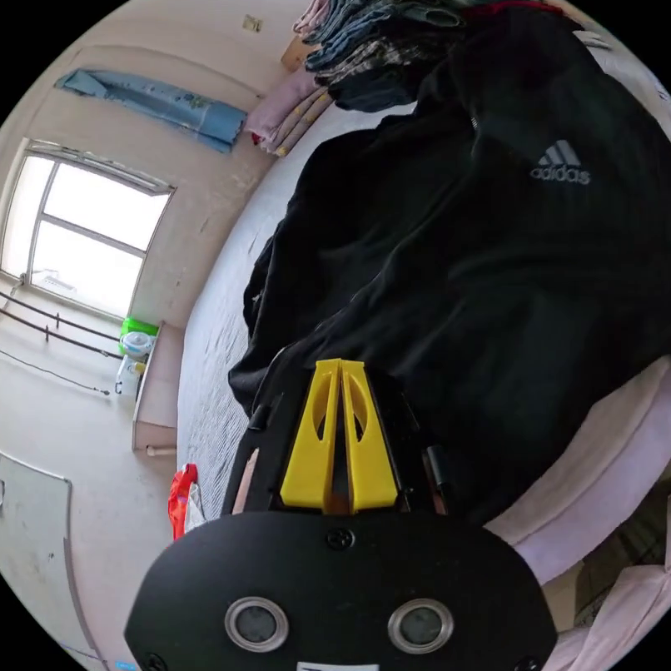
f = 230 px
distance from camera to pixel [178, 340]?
187.1 cm.
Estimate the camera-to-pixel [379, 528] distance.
4.3 cm.
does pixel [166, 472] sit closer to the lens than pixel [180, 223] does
Yep.
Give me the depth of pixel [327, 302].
30.8 cm.
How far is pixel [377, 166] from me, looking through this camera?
31.7 cm.
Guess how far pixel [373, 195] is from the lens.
31.5 cm.
